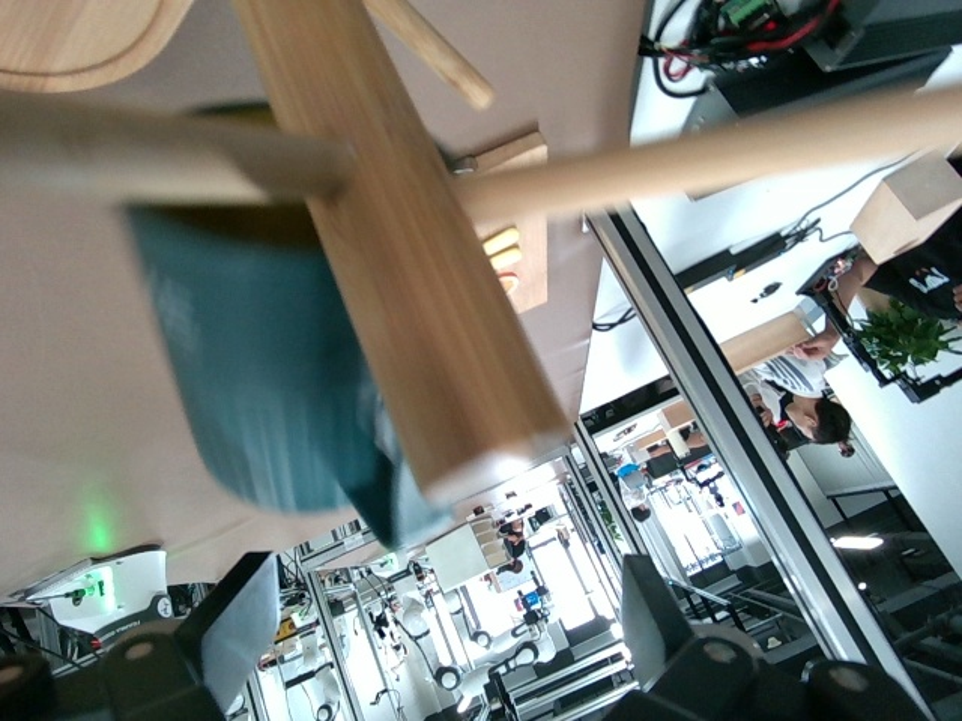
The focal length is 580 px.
> how much up/down does the arm need to go, in the gripper frame, to face the cup @ (x=241, y=376) straight on
Use a full sentence.
To bring the jaws onto the cup @ (x=241, y=376) vertically in the wrist view, the gripper should travel 6.4 centimeters up.
> how much up/down does the arm need to go, in the gripper frame, to face the thin dowel peg @ (x=707, y=149) straight on
Use a full sentence.
To bring the jaws onto the thin dowel peg @ (x=707, y=149) vertically in the wrist view, the gripper should travel 10.1 centimeters up.
> Is the thin dowel peg @ (x=707, y=149) to the gripper's left or to its right? Use a full sentence.
Relative to my fingers, the thin dowel peg @ (x=707, y=149) is on my right.
> How far do I shift left or right to line up with the cup @ (x=241, y=376)? Use a full sentence.
The lateral shift required before the jaws line up with the cup @ (x=241, y=376) is 3.9 centimeters to the left.
